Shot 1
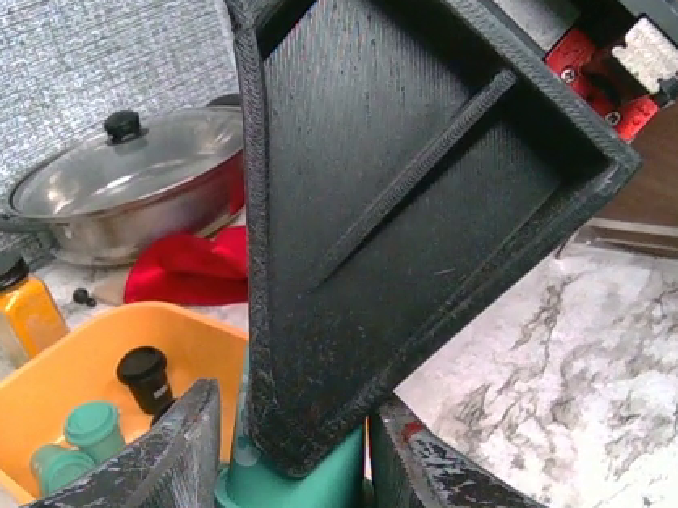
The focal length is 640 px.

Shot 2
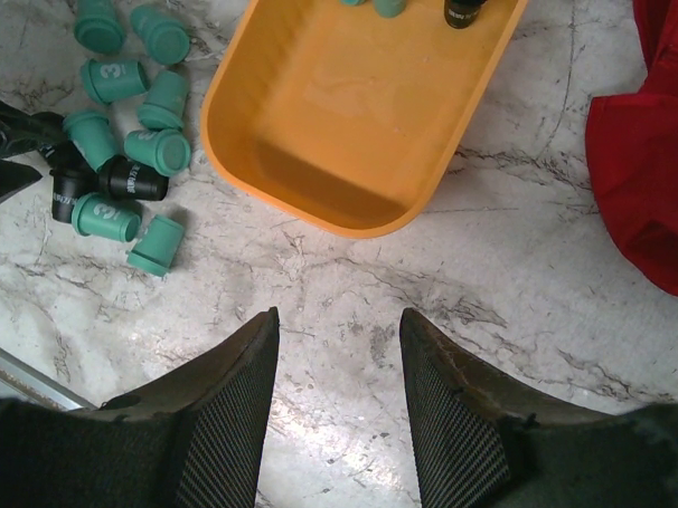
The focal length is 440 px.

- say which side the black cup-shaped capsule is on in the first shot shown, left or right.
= left
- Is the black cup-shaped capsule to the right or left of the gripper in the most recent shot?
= left
